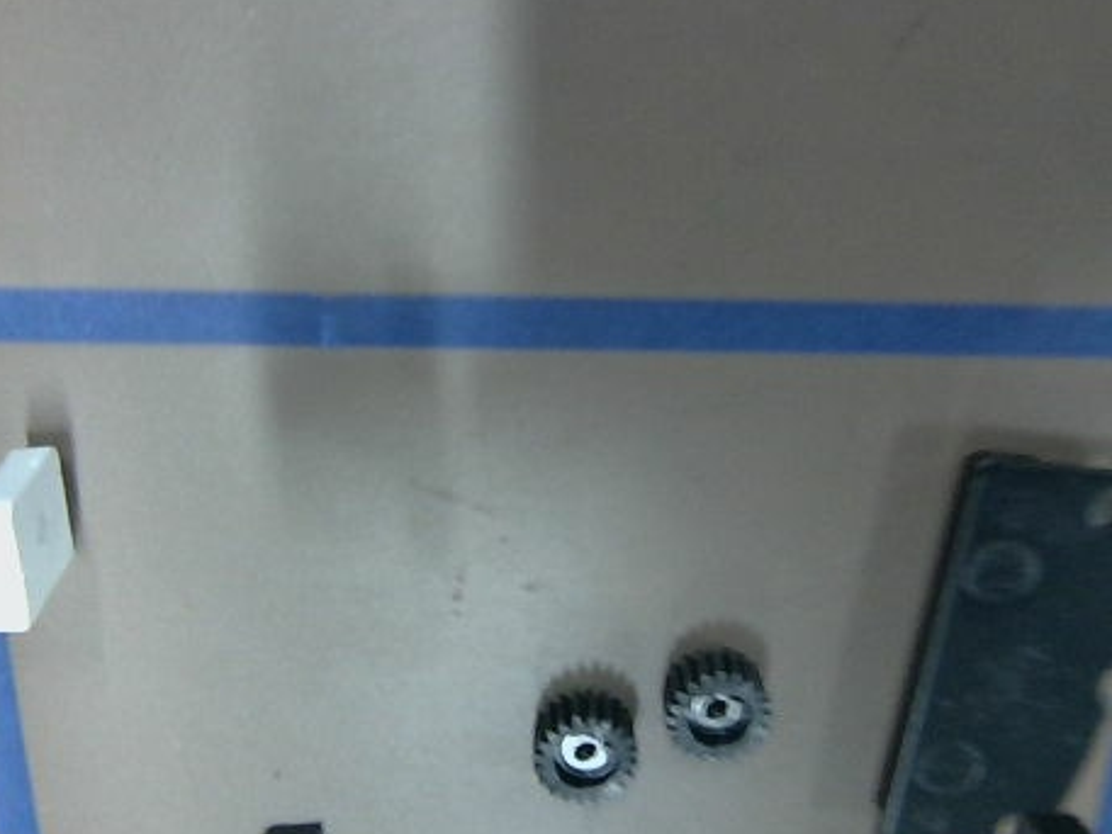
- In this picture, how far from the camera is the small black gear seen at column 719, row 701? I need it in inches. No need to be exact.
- The small black gear seen at column 719, row 701 sits about 9 in away.
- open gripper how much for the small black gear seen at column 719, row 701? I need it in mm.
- Probably around 21 mm.
